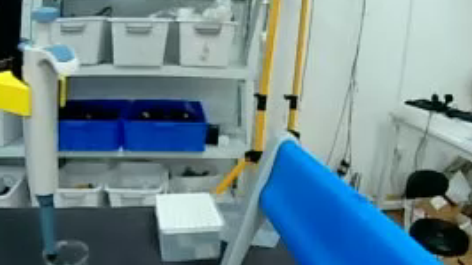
The width of the white tip box seen at <190, 223> is 109 mm.
The camera sees the white tip box seen at <190, 223> at a depth of 601 mm.
